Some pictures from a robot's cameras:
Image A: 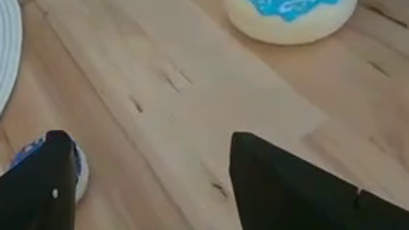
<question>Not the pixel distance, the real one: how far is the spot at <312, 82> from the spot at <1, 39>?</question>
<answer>About 22.9 cm</answer>
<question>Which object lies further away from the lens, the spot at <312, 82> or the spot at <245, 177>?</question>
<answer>The spot at <312, 82></answer>
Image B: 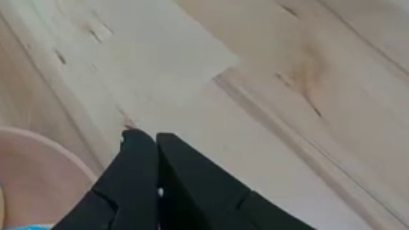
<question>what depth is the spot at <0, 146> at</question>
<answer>About 22.2 cm</answer>
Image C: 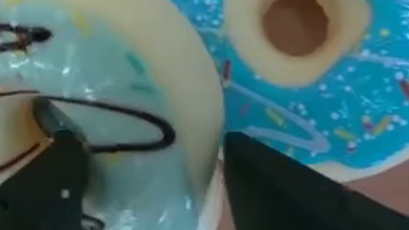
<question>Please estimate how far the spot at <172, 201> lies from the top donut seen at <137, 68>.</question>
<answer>About 3.0 cm</answer>
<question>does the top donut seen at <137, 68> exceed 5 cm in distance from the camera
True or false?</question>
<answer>True</answer>
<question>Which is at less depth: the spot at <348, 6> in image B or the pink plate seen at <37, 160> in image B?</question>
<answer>The pink plate seen at <37, 160> in image B</answer>
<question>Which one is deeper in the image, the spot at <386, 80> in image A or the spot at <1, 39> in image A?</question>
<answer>The spot at <1, 39> in image A</answer>
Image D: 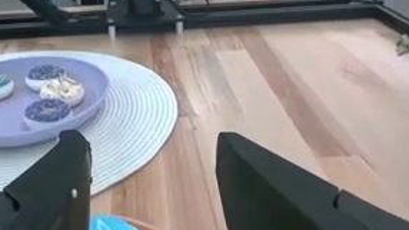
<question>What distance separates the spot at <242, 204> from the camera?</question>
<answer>About 9.6 cm</answer>
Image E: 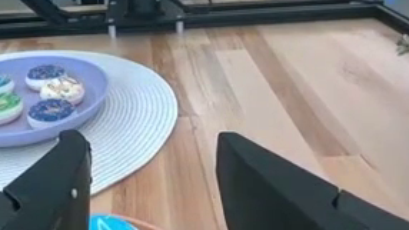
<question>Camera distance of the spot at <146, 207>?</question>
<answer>About 35.9 cm</answer>
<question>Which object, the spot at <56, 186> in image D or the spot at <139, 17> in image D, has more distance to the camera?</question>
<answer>The spot at <139, 17> in image D</answer>
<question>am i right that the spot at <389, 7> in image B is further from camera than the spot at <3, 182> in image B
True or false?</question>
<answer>True</answer>
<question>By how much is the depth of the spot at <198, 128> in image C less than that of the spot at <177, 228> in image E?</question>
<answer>24.3 cm</answer>
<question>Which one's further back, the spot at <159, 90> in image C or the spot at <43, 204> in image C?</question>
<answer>The spot at <159, 90> in image C</answer>
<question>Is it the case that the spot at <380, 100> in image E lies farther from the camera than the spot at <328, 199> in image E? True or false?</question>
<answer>True</answer>
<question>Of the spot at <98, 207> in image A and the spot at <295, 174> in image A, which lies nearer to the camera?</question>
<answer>The spot at <295, 174> in image A</answer>
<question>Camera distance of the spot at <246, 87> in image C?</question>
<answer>About 11.5 cm</answer>
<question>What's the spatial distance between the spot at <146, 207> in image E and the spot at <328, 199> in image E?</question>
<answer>About 29.3 cm</answer>
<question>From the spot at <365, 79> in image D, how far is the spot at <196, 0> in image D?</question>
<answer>About 34.0 cm</answer>
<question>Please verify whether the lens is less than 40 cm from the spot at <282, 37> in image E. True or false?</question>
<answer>False</answer>
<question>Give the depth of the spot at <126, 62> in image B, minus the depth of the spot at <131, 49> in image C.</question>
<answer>18.3 cm</answer>
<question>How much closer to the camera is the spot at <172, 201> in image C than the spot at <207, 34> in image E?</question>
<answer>61.6 cm</answer>
